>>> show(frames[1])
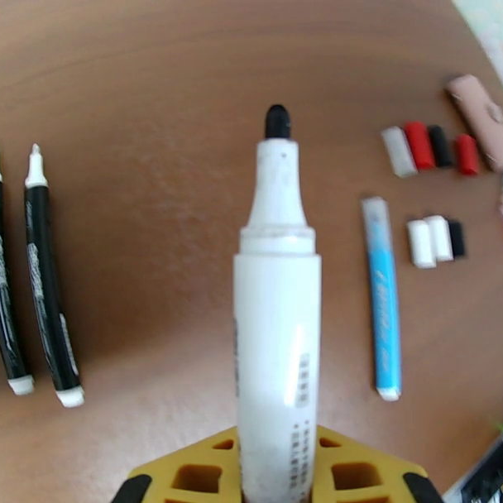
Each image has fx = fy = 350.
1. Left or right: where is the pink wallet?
right
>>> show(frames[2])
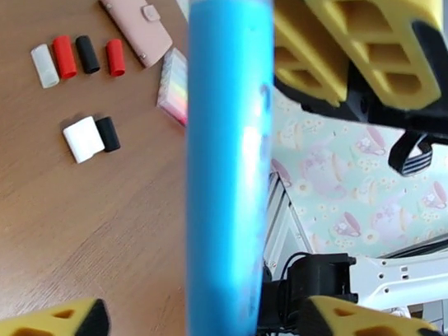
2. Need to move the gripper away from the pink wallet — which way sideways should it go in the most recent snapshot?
right
